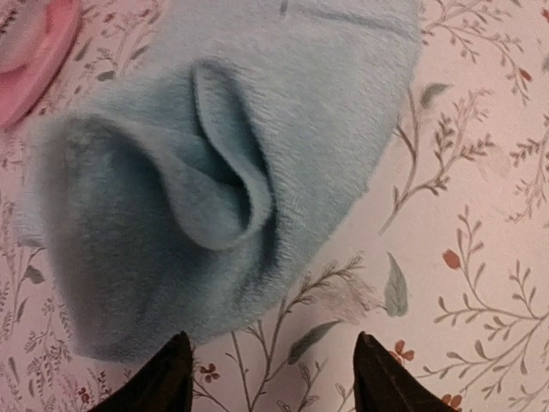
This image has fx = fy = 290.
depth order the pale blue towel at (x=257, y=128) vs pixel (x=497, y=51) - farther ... pixel (x=497, y=51)
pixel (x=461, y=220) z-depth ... 13 centimeters
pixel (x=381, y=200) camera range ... 14 centimeters
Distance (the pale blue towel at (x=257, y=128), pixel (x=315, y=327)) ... 10 centimeters
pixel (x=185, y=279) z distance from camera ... 14 centimeters
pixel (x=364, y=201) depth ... 14 centimeters
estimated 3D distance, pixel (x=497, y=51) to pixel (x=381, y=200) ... 13 centimeters
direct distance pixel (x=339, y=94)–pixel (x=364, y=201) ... 5 centimeters
